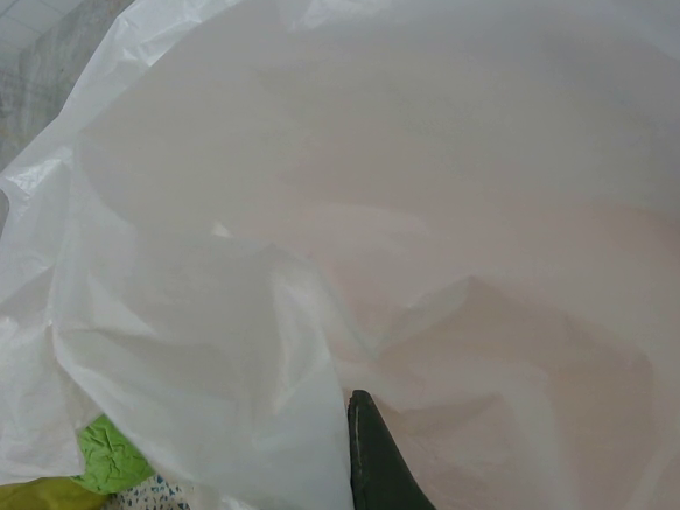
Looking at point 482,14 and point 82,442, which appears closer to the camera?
point 482,14

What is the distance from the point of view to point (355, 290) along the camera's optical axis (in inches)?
9.07

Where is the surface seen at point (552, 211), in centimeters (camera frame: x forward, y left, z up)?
(20.3, -9.5, 1.9)

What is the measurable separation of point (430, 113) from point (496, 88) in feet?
0.107

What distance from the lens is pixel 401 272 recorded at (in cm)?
22.5

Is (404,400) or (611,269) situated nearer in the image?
(611,269)

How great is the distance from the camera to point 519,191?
0.211m

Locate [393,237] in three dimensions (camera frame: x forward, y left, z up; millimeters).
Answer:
(232, -27, 9)

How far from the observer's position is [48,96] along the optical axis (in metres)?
0.557

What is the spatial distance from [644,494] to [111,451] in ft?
0.884

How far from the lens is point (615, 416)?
180 millimetres

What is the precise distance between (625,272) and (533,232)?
3.9 centimetres

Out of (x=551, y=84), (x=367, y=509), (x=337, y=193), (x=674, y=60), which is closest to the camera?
(x=367, y=509)

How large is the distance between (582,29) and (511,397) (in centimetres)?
16.3

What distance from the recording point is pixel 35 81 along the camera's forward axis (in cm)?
59.3

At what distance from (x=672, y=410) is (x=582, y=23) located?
0.533 ft

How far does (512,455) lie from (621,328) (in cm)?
6.8

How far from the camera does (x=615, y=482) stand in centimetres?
17.6

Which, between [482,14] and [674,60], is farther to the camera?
[482,14]

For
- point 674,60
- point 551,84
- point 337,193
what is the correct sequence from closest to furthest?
point 674,60 → point 551,84 → point 337,193

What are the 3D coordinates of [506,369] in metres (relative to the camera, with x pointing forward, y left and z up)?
(0.200, -0.073, -0.050)

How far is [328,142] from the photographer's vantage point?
0.803ft

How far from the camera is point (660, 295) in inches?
6.92
